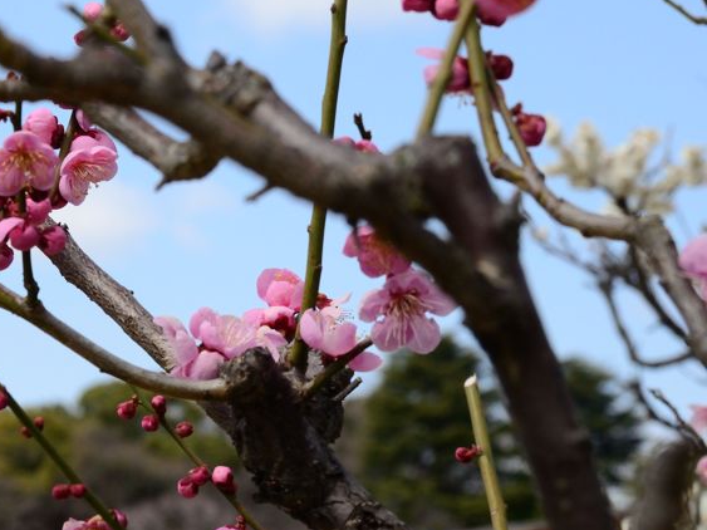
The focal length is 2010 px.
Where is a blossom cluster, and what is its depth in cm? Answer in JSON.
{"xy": [322, 319], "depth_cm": 50.8}
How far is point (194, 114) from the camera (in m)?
0.385
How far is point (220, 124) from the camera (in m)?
0.386
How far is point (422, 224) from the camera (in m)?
0.379
